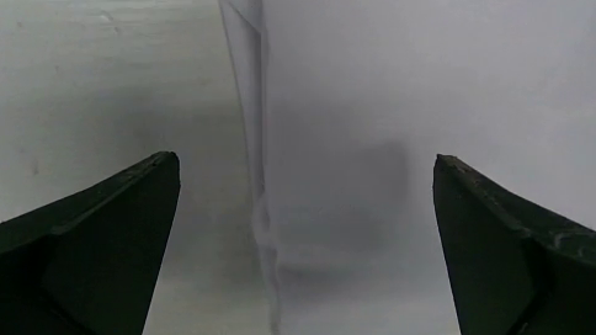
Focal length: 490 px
Q: Estimate how far the white cloth located at (506, 8) sits to the left or right of the gripper tips.
A: 8.7 centimeters to the right
Q: Project the fingertip-to-white cloth located at (506, 8) vector onto the approach axis: how long is it?
A: 8.8 centimeters
